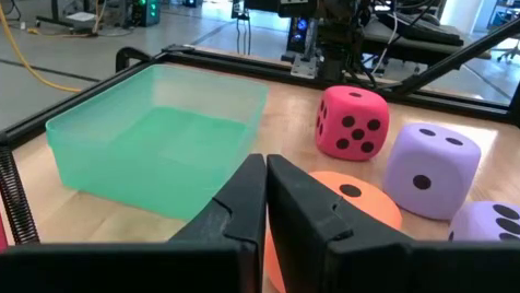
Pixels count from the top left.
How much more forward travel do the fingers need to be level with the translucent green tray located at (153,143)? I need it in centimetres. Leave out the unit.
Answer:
32.5
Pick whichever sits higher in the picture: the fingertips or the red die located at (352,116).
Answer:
the red die located at (352,116)
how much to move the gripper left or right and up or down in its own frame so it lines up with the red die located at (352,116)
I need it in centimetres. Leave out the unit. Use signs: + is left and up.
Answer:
(-14.6, -11.8)
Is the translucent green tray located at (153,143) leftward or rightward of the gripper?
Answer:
left
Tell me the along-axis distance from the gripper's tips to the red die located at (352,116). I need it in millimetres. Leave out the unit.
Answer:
335
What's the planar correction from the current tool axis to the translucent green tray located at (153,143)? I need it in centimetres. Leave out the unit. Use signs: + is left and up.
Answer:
(11.6, -15.3)
